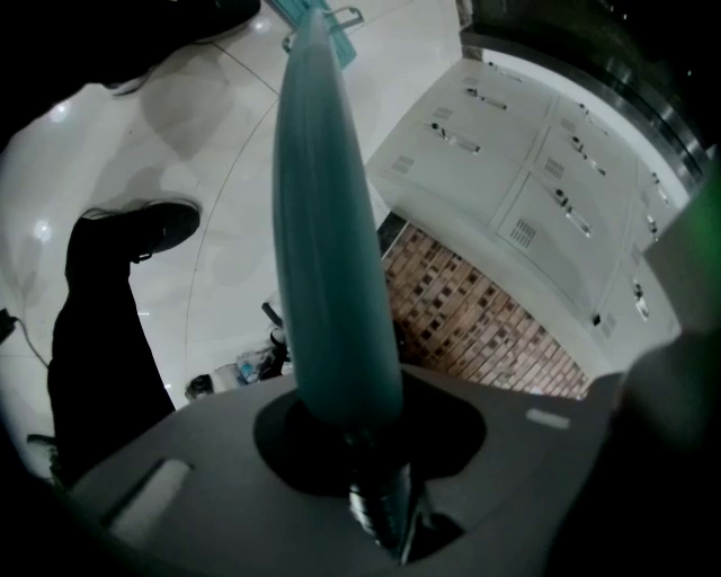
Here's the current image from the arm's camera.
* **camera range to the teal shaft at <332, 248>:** 7 centimeters
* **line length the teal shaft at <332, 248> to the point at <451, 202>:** 52 centimeters
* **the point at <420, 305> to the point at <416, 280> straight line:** 14 centimeters
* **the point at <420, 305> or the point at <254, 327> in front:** The point at <254, 327>
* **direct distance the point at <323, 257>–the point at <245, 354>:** 98 centimeters
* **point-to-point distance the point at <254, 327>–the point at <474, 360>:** 110 centimeters
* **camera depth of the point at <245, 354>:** 76 centimeters
